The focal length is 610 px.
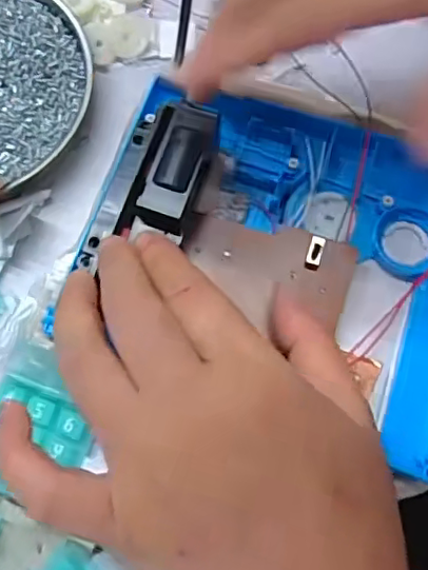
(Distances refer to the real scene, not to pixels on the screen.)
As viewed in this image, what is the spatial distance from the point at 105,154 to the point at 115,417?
0.162 m

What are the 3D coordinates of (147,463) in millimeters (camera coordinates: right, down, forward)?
(-20, 52, 193)

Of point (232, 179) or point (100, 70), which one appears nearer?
point (232, 179)

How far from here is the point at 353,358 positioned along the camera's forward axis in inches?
10.44

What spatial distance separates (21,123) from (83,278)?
0.389 feet

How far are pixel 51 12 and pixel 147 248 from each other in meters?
0.162

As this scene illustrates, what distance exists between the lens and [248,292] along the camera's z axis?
10.34 inches

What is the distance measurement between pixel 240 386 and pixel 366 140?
138 millimetres

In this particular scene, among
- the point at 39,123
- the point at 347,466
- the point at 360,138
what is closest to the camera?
the point at 347,466

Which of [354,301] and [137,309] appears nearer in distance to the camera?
[137,309]

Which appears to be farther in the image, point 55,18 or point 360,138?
point 55,18

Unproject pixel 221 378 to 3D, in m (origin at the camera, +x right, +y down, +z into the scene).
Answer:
(0.002, 0.027, 0.195)

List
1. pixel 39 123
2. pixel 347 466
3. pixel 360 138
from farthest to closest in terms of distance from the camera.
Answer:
pixel 39 123 → pixel 360 138 → pixel 347 466

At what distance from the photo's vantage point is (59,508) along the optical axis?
0.198m

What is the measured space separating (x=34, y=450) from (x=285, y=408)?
0.263 feet

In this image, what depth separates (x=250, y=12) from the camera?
0.205 meters

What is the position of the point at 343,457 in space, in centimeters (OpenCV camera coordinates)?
(3.8, 4.9, 19.3)

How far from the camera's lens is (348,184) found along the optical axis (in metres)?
0.282

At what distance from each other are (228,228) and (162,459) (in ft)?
0.362

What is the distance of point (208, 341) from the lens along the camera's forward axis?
20.1 centimetres

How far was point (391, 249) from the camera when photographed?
0.277 metres

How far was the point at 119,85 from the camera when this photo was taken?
32.0cm

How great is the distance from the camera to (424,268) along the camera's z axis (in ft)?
0.883
